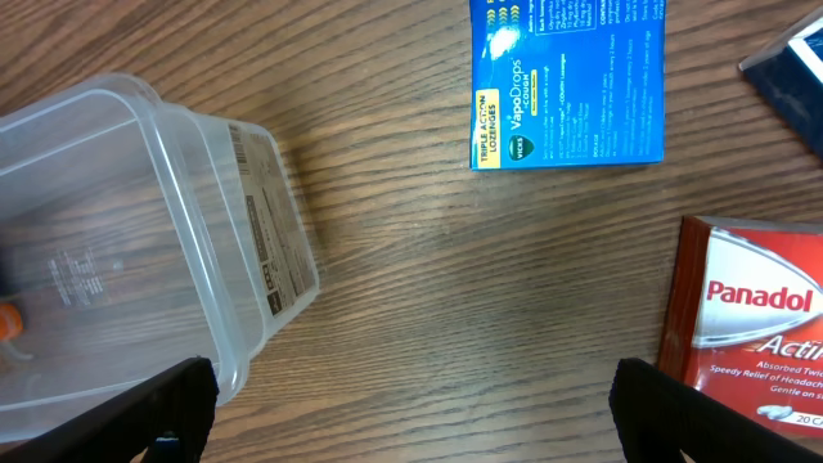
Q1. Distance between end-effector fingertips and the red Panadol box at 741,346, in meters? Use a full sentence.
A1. Measured from the fingertips, the red Panadol box at 741,346 is 0.165 meters away.

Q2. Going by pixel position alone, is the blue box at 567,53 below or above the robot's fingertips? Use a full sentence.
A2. The blue box at 567,53 appears above the robot's fingertips in the picture.

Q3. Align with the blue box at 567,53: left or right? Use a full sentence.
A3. Horizontally, the blue box at 567,53 is offset from the gripper to the right.

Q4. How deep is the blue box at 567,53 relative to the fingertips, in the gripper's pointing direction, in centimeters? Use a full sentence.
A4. The blue box at 567,53 lies ahead of the gripper tips, along the gripper axis, by 11.6 centimeters.

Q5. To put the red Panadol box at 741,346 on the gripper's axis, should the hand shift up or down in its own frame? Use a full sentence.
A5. In the end effector's frame, pointing straight at the red Panadol box at 741,346 requires the gripper to move down.

